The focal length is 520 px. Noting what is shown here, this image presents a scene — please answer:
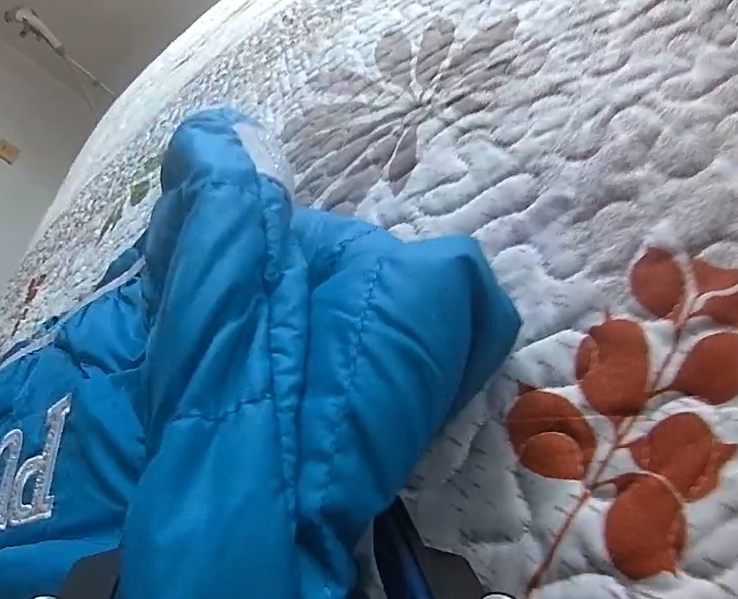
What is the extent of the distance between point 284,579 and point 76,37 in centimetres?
219.9

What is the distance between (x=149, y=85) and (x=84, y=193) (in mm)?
383

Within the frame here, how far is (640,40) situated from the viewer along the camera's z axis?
0.176m

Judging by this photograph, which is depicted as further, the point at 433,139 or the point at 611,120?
the point at 433,139

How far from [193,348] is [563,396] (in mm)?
91

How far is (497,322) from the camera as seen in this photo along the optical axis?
124 millimetres

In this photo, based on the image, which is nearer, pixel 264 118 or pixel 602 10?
pixel 602 10

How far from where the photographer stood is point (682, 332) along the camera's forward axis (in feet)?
0.375

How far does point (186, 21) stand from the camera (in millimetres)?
1711

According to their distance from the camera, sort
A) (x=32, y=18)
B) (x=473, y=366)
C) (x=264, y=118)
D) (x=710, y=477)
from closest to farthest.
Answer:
(x=710, y=477), (x=473, y=366), (x=264, y=118), (x=32, y=18)

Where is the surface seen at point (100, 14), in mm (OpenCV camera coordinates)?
(-947, -1147, 1601)

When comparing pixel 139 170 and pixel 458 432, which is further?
pixel 139 170

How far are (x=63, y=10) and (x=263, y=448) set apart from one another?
7.146 ft

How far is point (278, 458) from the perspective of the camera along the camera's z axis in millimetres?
91

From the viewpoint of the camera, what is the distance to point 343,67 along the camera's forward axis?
327 millimetres

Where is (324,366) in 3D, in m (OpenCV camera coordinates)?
(-0.009, 0.013, 0.104)

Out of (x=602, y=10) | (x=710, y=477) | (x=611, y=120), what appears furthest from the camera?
(x=602, y=10)

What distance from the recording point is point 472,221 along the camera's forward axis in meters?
0.179

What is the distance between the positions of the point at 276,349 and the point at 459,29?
0.242 m

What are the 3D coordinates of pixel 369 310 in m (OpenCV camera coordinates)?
(0.000, 0.002, 0.108)

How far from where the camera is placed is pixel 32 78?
169.8cm

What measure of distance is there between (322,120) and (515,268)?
7.14 inches

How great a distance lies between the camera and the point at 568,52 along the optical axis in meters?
0.199
